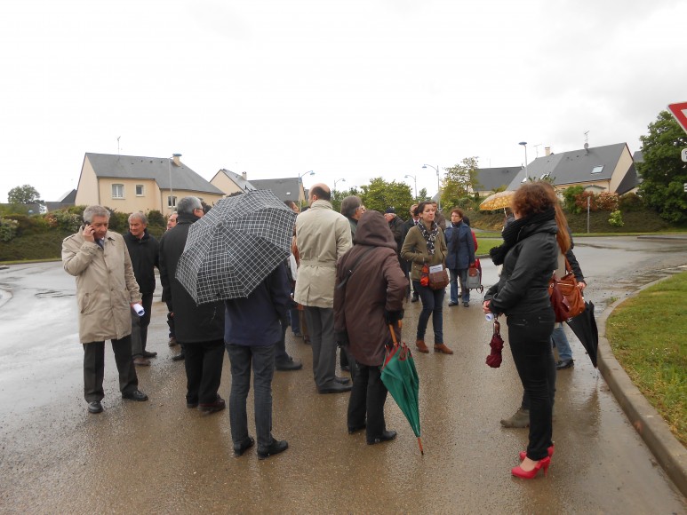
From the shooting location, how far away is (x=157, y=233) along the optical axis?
141 feet

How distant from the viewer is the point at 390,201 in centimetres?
6044

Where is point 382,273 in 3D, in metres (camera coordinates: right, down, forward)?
(0.32, 0.13, 3.88)

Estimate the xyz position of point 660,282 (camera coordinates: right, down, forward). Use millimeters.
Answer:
(6978, 557, 10586)

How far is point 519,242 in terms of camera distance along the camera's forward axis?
3471 millimetres

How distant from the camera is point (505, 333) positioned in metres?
7.36

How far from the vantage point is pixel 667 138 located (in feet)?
130

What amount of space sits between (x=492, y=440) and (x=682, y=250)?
66.9 ft

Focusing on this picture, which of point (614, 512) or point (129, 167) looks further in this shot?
point (129, 167)

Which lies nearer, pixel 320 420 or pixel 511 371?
pixel 320 420

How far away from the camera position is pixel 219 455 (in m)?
3.92

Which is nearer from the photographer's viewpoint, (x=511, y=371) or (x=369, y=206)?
(x=511, y=371)

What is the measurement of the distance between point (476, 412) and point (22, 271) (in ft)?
86.5

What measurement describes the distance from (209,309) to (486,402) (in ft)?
9.47

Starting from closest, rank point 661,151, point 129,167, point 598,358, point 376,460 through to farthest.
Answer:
point 376,460 → point 598,358 → point 661,151 → point 129,167

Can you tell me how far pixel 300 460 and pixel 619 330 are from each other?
4.95m

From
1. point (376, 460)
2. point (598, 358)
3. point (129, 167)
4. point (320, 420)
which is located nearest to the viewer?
point (376, 460)

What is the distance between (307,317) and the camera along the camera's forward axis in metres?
5.43

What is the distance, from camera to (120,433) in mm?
4402

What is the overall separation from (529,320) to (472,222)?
50.8 m

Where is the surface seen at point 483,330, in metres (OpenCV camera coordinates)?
(2.23, 1.17, 7.66)

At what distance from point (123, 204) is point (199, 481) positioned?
54847mm

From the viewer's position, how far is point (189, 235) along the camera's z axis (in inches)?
155
